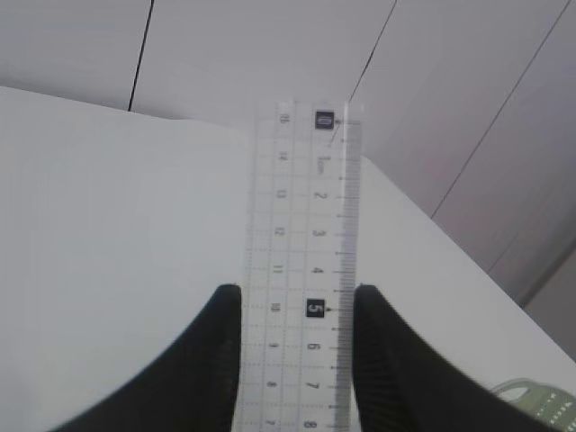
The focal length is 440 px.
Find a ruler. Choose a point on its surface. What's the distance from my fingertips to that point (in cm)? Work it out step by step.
Where the fingertips would meet: at (297, 317), depth: about 12.0 cm
Ruler: at (304, 189), depth: about 11.7 cm
Ahead = object depth - fingertip depth = 11.7 - 12.0 = -0.3 cm
Right of the fingertips: about 0.2 cm
Down from the fingertips: about -3.5 cm
Distance = sqrt(ahead^2 + right^2 + down^2) = sqrt((-0.3)^2 + 0.2^2 + (-3.5)^2) = 3.5 cm
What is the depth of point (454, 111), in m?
0.986
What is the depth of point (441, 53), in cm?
88.1
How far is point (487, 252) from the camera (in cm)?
138.5
